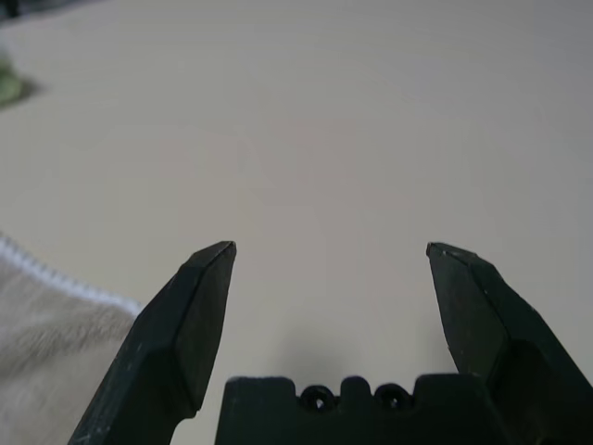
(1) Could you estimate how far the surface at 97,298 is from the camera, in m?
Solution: Approximately 0.220 m.
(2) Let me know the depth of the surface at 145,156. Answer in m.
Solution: Approximately 0.332 m.
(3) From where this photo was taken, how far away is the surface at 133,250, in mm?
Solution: Approximately 249 mm.
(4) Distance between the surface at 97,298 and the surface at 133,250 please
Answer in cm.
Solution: Approximately 4.1 cm.
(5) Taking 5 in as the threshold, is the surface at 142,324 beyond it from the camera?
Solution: No.
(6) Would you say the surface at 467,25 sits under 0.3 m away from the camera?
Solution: No.
